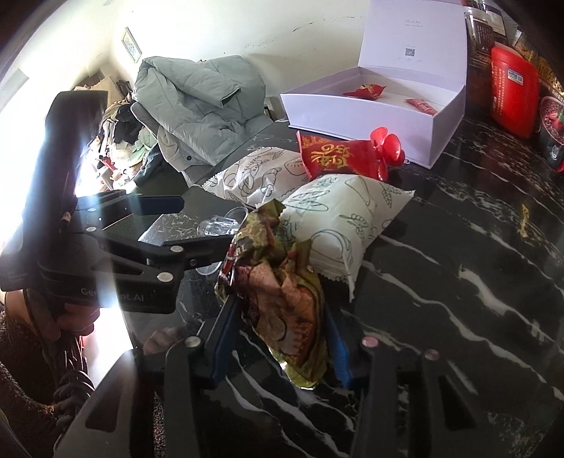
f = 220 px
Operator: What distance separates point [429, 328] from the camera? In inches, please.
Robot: 4.0 in
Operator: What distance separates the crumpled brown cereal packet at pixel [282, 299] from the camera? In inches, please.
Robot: 3.8 in
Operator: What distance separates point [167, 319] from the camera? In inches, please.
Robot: 6.6 in
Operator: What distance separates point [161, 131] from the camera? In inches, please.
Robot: 24.4 in
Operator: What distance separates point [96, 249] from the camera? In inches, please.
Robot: 3.0 in
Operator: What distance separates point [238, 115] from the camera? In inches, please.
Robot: 29.4 in
